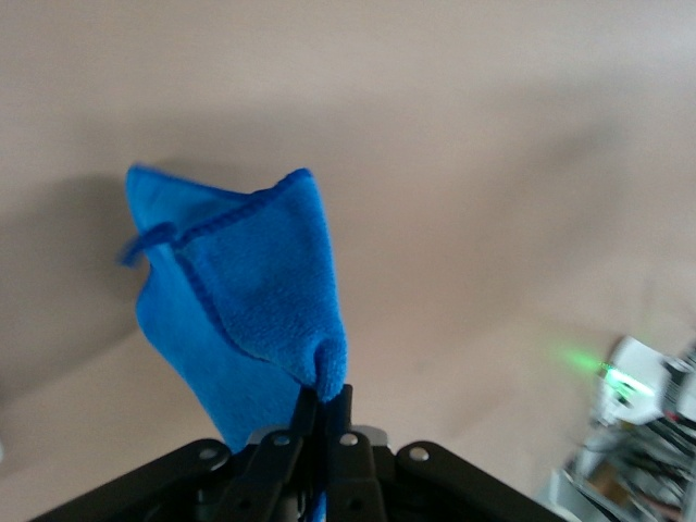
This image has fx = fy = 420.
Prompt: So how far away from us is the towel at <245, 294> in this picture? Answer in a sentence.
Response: It's roughly 0.168 m from the lens.

